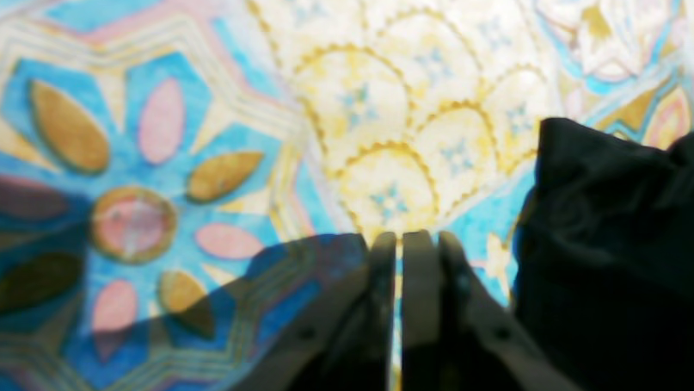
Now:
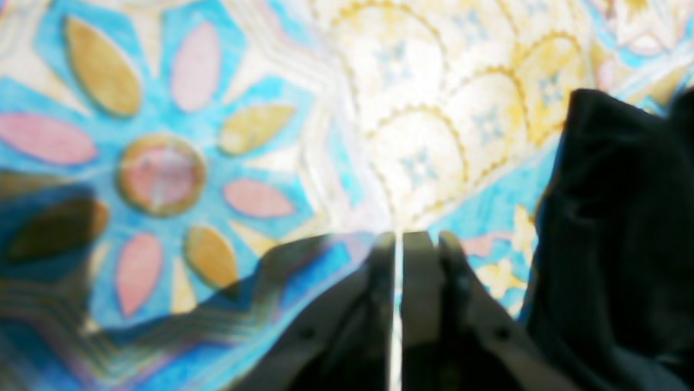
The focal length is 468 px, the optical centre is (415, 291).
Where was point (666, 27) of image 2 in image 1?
[631, 53]
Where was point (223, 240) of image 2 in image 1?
[196, 283]
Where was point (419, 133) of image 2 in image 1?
[387, 170]
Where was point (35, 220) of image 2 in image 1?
[11, 275]
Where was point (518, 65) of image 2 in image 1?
[484, 99]
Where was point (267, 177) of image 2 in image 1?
[237, 221]
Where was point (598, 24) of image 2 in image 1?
[563, 55]
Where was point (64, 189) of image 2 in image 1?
[36, 243]
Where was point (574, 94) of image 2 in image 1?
[543, 122]
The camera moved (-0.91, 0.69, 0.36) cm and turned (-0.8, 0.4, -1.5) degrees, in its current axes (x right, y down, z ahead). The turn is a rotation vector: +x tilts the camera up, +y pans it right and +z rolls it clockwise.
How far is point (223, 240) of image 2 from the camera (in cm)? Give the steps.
In image 1: (196, 283)
Lens distortion: small
Corrected for the turn = (196, 283) rotated by (0.8, -0.4, 1.5) degrees = (192, 271)
Disparity in x = 192 - 223 = -31 px
Pixels from centre = 192 - 415 = -223 px
Depth = (focal length * move right - pixels from centre * move ahead) / disparity = (468 * (-0.91) - (-223) * 0.36) / (-31) = (-425.88 - (-80.28)) / (-31) = -345.6 / (-31) = 11.1 cm
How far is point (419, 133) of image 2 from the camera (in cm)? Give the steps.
In image 1: (387, 170)
Lens distortion: small
Corrected for the turn = (387, 170) rotated by (0.8, -0.4, 1.5) degrees = (387, 162)
Disparity in x = 387 - 419 = -32 px
Pixels from centre = 387 - 415 = -28 px
Depth = (focal length * move right - pixels from centre * move ahead) / disparity = (468 * (-0.91) - (-28) * 0.36) / (-32) = (-425.88 - (-10.08)) / (-32) = -415.8 / (-32) = 13.0 cm
